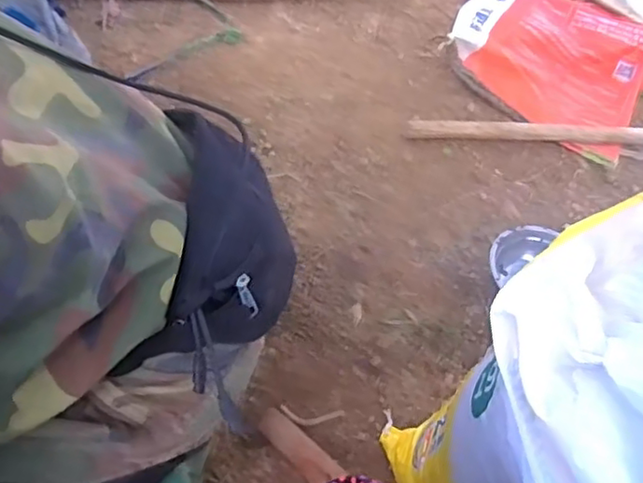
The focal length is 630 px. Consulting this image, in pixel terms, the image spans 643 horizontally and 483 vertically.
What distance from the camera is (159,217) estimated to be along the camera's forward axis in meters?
0.536

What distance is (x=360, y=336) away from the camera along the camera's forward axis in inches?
37.28

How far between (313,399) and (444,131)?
0.574m

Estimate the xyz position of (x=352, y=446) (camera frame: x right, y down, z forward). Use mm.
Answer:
(45, 283, 857)

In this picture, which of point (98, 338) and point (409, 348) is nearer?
point (98, 338)

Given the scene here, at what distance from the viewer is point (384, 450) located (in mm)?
841

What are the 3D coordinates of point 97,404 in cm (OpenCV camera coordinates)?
(-18.1, 13.6, 54.1)

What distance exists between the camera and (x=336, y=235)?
106.0 centimetres

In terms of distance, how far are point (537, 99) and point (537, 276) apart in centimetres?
99.1

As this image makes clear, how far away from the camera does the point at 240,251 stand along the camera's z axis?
543 mm

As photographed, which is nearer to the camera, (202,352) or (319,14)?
(202,352)

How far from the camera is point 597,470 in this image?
0.364 metres

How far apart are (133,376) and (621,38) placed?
1295 millimetres

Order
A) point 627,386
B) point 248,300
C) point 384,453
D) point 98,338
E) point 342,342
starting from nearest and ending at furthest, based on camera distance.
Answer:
point 627,386 < point 98,338 < point 248,300 < point 384,453 < point 342,342

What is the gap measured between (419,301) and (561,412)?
607mm

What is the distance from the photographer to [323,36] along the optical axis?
1392mm

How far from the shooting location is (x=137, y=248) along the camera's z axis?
0.506m

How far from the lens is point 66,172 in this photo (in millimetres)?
466

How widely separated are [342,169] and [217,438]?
0.564 m

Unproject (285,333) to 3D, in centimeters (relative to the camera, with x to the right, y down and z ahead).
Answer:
(-5.1, 14.0, 95.4)

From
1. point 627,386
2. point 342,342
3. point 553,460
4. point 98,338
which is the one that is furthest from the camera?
point 342,342

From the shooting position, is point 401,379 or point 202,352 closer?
point 202,352

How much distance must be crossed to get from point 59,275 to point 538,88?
1.106 m
